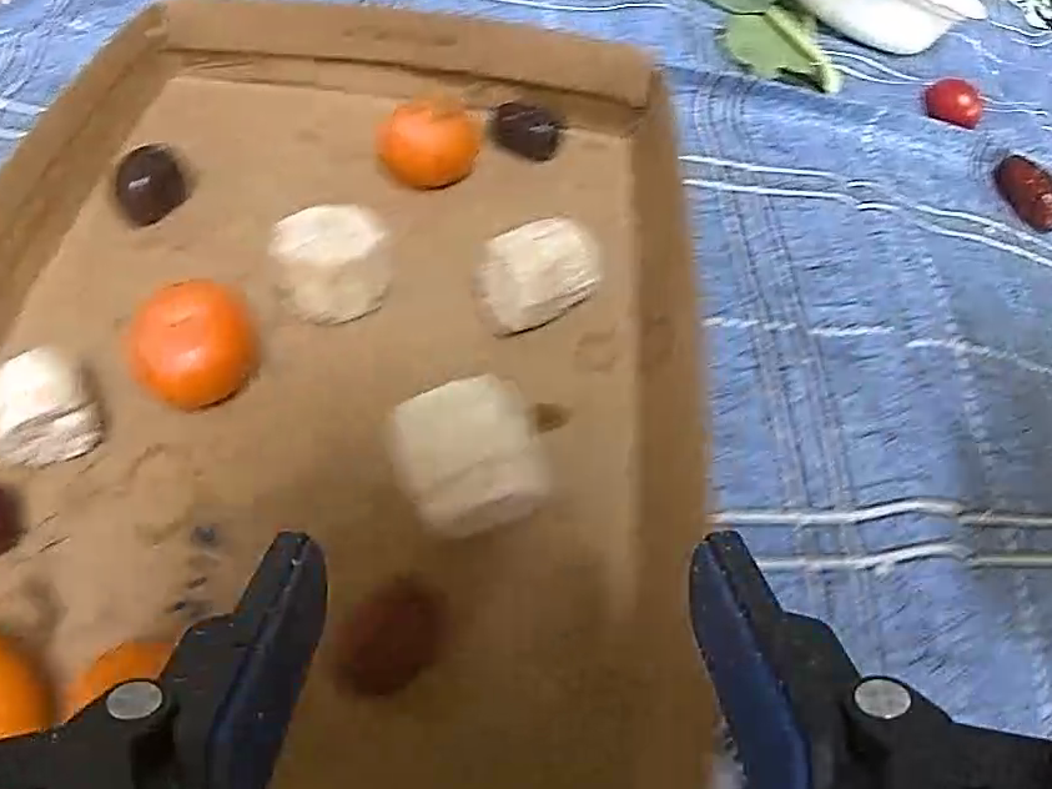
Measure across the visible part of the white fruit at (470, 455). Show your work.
True span ≈ 3.2 cm
Edge pixels: (399, 480), (535, 434)
Span in the image = √((535 − 399)² + (480 − 434)²) = 144 px
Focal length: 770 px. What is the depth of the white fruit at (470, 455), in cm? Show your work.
Distance from the camera = focal length × true span ÷ span in the image = 770 × 3.2 ÷ 144 = 17.1 cm
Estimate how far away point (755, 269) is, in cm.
26.3
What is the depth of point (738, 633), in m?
0.090
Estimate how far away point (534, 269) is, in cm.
21.2
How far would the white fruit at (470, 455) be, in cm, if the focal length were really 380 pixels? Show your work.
Distance from the camera = focal length × true span ÷ span in the image = 380 × 3.2 ÷ 144 = 8.4 cm
